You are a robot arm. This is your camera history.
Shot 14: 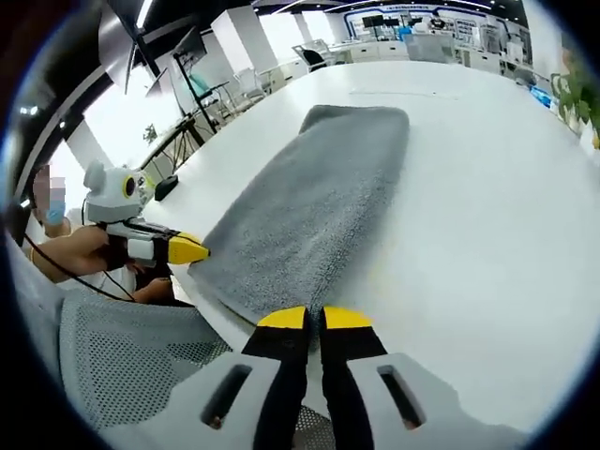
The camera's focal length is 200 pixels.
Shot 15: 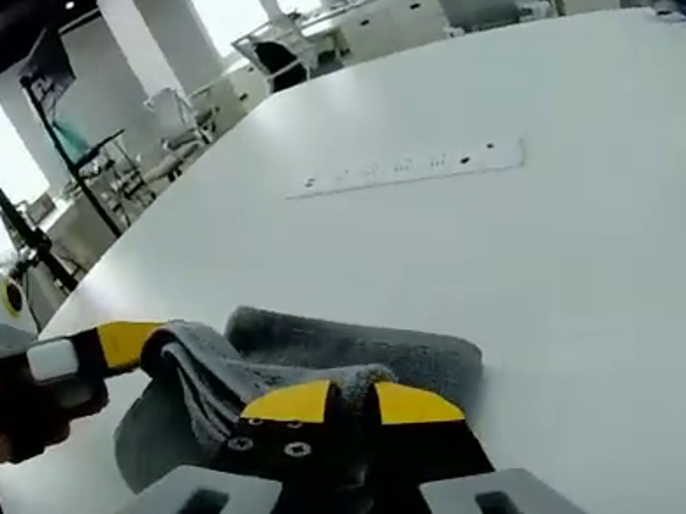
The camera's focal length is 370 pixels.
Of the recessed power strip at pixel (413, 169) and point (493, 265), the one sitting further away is the recessed power strip at pixel (413, 169).
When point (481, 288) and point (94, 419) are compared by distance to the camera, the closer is point (481, 288).
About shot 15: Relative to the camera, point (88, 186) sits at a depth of 170 cm.
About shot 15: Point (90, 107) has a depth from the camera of 366 cm.
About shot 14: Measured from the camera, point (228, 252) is 19 cm away.
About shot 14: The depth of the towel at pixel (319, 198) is 20 cm.
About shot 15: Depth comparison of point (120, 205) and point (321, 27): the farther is point (321, 27).
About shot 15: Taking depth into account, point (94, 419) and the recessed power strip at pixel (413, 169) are 45 cm apart.
